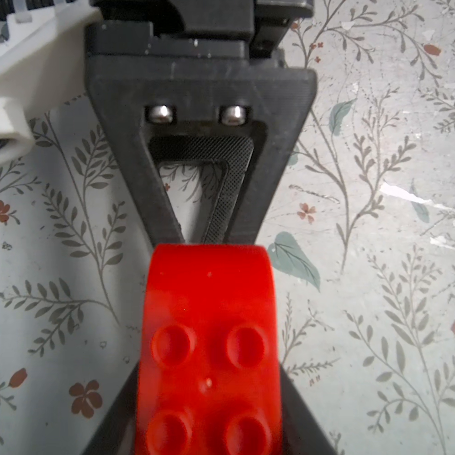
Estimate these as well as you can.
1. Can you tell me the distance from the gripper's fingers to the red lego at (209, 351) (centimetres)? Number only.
3.0
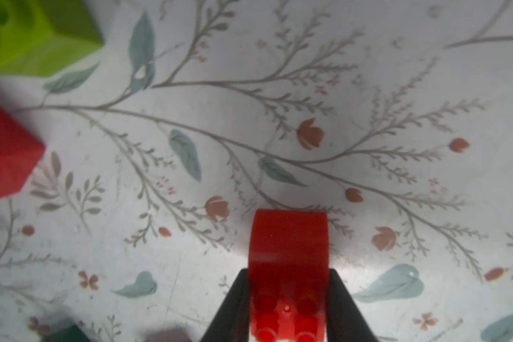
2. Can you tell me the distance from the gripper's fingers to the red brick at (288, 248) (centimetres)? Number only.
2.1
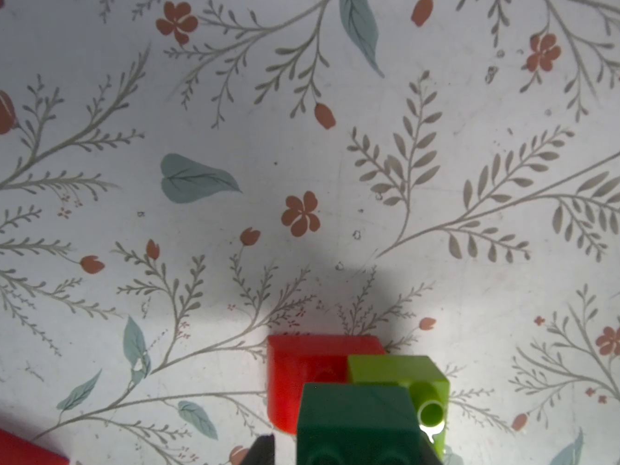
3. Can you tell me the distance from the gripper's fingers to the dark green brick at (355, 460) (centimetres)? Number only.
1.8
